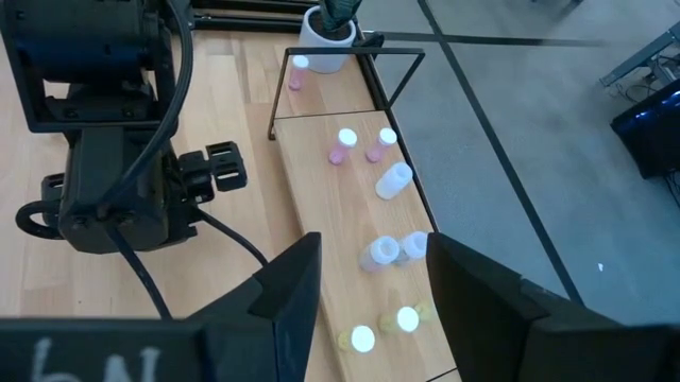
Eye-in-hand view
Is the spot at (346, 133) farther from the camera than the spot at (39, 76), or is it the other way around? the spot at (346, 133)
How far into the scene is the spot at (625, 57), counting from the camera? approx. 3.0 m
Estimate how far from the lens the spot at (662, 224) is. approx. 2.1 m
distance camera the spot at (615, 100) approx. 2.6 m
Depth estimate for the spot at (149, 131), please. approx. 0.2 m
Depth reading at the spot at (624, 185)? approx. 2.2 m
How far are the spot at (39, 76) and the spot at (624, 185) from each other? approx. 2.9 m
